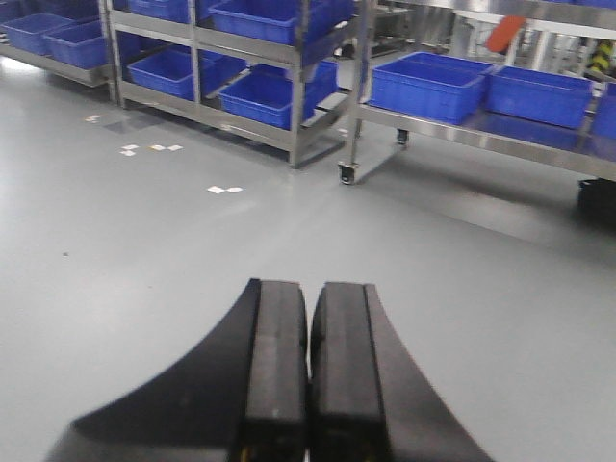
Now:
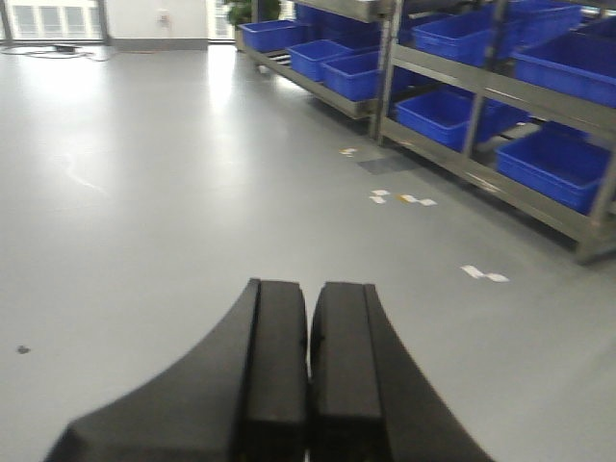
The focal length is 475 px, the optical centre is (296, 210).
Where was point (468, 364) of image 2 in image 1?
[465, 363]
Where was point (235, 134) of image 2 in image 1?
hidden
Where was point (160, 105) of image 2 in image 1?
hidden
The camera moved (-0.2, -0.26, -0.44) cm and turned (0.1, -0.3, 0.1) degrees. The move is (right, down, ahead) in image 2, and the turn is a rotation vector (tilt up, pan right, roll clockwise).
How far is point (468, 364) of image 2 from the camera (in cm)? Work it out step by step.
Same point in image 1: (465, 363)
Lens distortion: small
Without the rotation = (465, 363) rotated by (-0.1, 0.3, -0.1) degrees = (468, 364)
Disparity in x = 468 - 468 = 0 px, too small to triangulate
Depth by eye ≈ 130.6 cm
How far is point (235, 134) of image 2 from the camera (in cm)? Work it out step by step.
Same point in image 1: hidden, so can't triangulate
Depth by eye ≈ 311.6 cm
